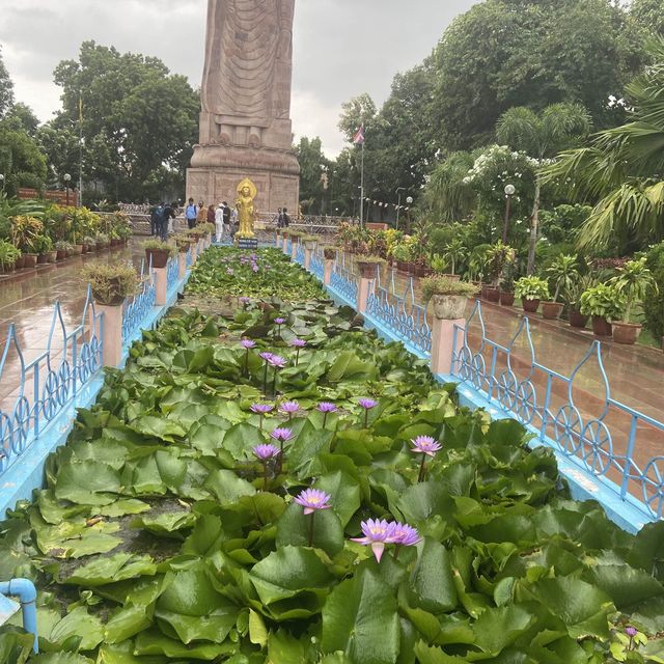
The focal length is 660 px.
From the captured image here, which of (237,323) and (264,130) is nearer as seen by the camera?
(237,323)

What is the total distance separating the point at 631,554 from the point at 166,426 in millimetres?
2313

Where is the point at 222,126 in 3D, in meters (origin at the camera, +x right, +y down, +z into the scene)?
(-4.70, -8.85, 28.48)

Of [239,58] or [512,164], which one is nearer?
[512,164]

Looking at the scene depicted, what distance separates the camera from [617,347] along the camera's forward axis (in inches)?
329

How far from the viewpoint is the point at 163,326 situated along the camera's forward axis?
6582mm

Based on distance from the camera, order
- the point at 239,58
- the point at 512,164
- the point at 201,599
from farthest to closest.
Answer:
the point at 239,58
the point at 512,164
the point at 201,599

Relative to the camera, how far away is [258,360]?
4.96 meters

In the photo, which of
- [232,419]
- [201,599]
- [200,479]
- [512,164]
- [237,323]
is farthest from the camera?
[512,164]

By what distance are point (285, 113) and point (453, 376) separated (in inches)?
1019

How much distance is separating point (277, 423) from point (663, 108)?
21.8 ft

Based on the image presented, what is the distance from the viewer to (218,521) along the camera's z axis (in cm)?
225

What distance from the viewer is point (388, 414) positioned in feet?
13.1

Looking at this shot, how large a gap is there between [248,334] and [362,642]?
4986mm

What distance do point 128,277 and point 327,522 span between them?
2.95 meters

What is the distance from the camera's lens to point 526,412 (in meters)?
3.89

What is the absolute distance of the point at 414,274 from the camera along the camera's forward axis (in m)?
17.0

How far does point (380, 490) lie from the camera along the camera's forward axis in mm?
2697

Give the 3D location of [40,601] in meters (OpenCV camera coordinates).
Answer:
(-0.92, 0.85, 2.09)

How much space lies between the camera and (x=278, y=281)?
1123cm

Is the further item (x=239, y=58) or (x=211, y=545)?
(x=239, y=58)

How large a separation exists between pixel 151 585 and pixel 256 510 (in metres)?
0.45

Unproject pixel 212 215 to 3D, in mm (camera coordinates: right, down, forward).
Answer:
(-4354, -4240, 24094)
